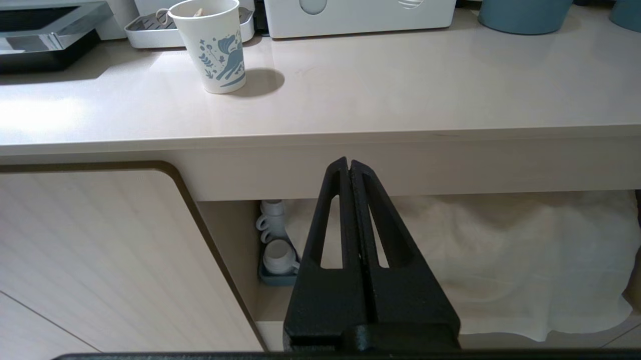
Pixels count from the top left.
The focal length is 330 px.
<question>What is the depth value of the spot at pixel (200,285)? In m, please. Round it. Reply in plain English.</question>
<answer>The spot at pixel (200,285) is at a depth of 0.53m.</answer>
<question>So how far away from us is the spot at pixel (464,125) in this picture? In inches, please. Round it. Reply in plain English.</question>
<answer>From the viewpoint of this photo, the spot at pixel (464,125) is 13in away.</answer>
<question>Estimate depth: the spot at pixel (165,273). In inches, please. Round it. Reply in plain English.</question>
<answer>Measured from the camera, the spot at pixel (165,273) is 20in away.</answer>
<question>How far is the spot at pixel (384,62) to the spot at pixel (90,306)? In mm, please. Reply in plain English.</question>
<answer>The Euclidean distance from the spot at pixel (384,62) to the spot at pixel (90,306) measures 669mm.</answer>
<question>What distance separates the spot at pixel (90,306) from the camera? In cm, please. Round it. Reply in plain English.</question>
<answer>Looking through the camera, the spot at pixel (90,306) is about 60cm away.</answer>
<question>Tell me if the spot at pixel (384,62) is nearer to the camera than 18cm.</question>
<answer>no</answer>
